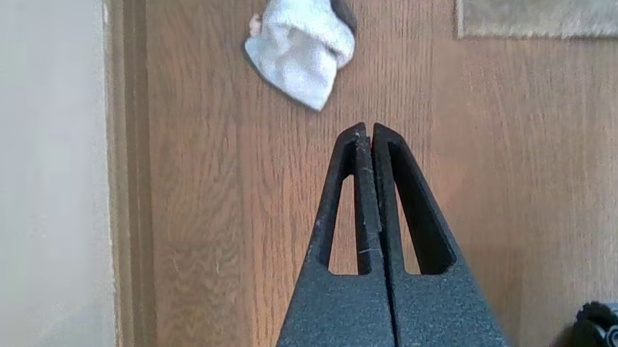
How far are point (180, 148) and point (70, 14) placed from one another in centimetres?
20.4

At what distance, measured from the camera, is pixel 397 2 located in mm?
549

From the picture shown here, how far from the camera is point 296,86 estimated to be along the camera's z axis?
553 mm

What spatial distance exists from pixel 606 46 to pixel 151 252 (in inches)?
25.39

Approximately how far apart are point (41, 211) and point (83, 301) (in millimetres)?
127

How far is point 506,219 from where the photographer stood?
0.57 m

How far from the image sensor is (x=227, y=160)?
58.6 cm

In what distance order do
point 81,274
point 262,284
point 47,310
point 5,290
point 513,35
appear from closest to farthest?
point 5,290, point 47,310, point 81,274, point 513,35, point 262,284

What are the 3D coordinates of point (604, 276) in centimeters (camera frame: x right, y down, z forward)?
(39.1, 13.7, 56.9)

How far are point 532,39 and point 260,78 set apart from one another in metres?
0.35

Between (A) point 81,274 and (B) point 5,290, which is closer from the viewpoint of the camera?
(B) point 5,290

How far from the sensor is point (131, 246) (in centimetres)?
54.7

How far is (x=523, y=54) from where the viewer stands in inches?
21.53

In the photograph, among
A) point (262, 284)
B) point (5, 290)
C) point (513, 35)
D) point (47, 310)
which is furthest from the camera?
point (262, 284)

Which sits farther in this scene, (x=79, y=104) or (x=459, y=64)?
(x=459, y=64)

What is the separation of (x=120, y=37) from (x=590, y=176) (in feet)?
1.99

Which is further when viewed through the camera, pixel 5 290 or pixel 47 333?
pixel 47 333

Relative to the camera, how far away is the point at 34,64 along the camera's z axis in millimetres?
386

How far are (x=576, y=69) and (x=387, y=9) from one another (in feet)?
0.83

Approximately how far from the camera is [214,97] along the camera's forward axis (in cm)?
57.7

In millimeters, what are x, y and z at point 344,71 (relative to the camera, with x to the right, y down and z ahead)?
(46, -131, 565)

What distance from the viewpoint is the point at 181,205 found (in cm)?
59.5

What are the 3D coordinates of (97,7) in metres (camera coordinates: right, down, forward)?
(-0.227, -0.179, 0.481)
